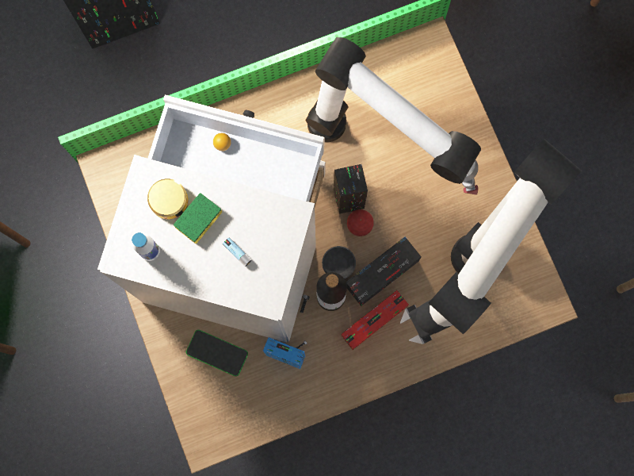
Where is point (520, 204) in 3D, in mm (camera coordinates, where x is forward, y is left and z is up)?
(2045, -410, 68)

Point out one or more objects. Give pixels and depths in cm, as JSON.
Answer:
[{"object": "can", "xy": [167, 198], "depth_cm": 218.8}]

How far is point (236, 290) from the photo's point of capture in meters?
2.185

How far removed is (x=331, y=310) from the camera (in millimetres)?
2695

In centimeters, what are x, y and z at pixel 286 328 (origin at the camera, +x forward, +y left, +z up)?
(242.9, 7.3, -21.7)

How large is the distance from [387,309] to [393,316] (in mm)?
23

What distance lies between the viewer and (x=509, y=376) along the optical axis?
350.6cm

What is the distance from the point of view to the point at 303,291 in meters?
2.717

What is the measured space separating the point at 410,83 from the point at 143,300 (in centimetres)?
94.3

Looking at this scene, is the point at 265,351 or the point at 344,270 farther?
the point at 344,270

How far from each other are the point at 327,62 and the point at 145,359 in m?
1.621

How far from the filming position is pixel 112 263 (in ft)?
7.208

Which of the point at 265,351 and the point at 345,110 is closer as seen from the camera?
the point at 265,351

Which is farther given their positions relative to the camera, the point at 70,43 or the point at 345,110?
the point at 70,43

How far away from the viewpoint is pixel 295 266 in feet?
7.197

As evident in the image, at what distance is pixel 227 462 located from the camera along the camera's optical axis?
11.338 feet

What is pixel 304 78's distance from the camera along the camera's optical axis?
2.830 meters

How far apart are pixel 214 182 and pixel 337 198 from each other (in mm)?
541
